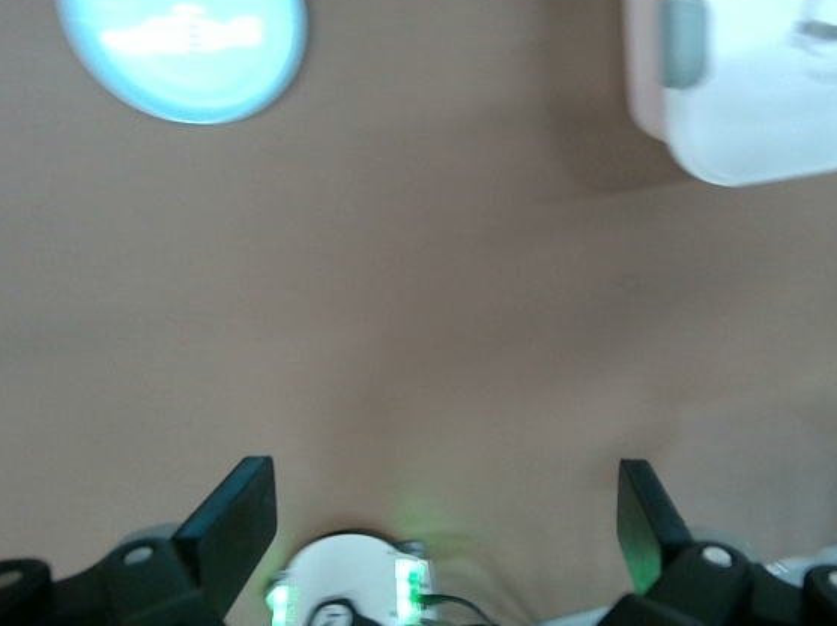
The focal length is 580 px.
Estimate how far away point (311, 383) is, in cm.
64.6
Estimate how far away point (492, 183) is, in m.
0.608
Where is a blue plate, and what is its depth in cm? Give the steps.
Pixel: (182, 9)
Edges: (59, 14), (305, 14)
Span in pixels = 305 - 59 = 246 px
True span ≈ 19.8 cm
Distance = focal length * true span / span in pixels = 580 * 19.8 / 246 = 46.7 cm
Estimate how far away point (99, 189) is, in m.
0.541
